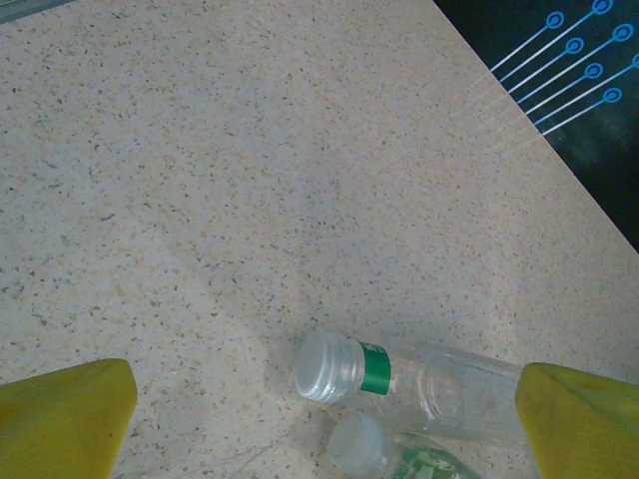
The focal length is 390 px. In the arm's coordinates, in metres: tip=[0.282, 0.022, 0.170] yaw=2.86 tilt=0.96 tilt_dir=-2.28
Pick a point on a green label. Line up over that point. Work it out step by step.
Green label: pixel (425, 465)
Spot straight below the gripper: (185, 384)
Offset right in the picture ≈ 0.136 m
Offset up in the picture ≈ -0.044 m
Picture right, in the arm's axes = (cos(yaw), sin(yaw)) = (cos(2.86), sin(2.86)) = (-0.961, 0.278)
Picture up, in the arm's axes = (-sin(yaw), cos(yaw)) = (-0.278, -0.961)
Move = offset right · picture right + offset up · picture up = 0.136 · (-0.961, 0.278) + (-0.044) · (-0.278, -0.961) = (-0.118, 0.080) m
Goal = tip + move = (0.282, 0.022) + (-0.118, 0.080) = (0.164, 0.102) m
Length of the move = √((-0.118)² + 0.080²) = 0.143 m
Lined up already (within 0.02 m)? 0.143 ≥ 0.02, so no
